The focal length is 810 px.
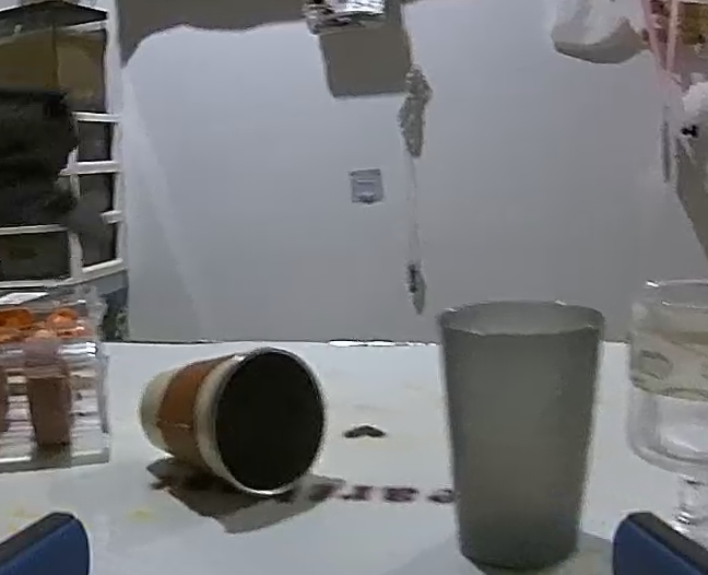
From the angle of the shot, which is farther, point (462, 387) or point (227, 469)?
point (227, 469)

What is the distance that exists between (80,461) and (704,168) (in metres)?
1.094

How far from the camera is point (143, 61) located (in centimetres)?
143.0

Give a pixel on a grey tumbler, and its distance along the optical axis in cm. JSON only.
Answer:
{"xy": [521, 435], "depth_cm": 33.7}

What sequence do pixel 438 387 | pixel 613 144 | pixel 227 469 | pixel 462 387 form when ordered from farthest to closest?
pixel 613 144
pixel 438 387
pixel 227 469
pixel 462 387

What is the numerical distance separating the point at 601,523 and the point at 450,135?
1017 millimetres

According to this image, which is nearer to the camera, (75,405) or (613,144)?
(75,405)

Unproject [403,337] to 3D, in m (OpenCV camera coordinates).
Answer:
(0.086, 0.086, 1.405)

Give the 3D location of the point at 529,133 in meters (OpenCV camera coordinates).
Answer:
(0.287, -0.253, 1.300)

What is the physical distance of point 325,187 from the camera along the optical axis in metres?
1.395

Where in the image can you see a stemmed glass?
(701,402)

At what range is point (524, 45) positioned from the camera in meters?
1.275

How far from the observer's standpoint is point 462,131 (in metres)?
1.325

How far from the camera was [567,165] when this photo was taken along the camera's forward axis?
129.4 cm

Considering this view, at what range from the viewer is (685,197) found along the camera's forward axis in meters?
1.253

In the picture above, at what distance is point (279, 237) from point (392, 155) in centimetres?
24.7

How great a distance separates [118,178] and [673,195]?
3.239ft

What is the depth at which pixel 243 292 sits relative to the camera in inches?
57.39

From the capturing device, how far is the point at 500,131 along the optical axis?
1310 millimetres
